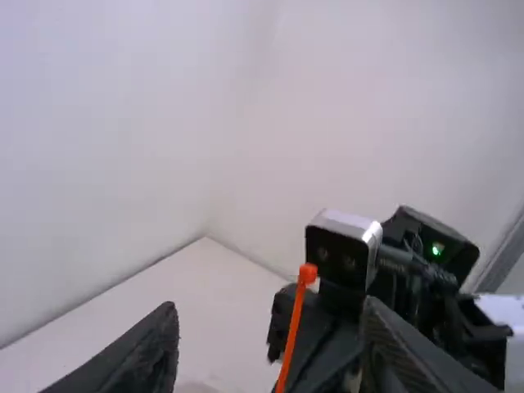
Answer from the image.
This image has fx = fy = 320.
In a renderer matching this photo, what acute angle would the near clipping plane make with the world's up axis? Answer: 16 deg
